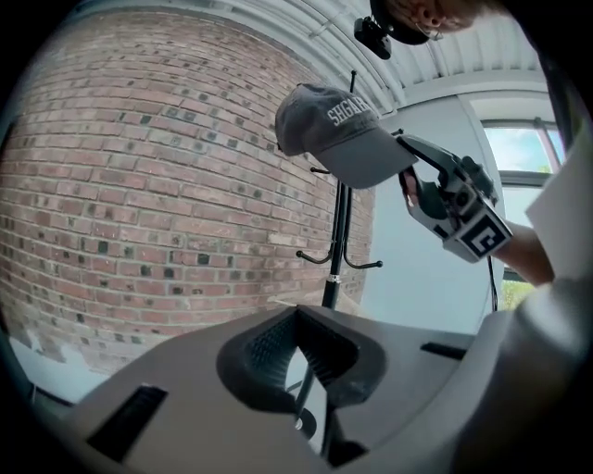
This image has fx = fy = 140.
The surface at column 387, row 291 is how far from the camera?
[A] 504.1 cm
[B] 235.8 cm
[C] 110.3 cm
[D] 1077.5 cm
[C]
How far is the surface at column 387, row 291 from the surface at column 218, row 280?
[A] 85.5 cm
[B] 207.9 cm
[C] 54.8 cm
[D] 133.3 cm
[D]
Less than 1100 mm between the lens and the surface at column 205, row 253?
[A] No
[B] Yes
[B]
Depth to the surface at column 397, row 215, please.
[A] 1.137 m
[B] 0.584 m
[A]
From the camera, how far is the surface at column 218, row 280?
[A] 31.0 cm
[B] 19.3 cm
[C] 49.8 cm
[C]
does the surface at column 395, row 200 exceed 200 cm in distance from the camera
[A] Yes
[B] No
[B]
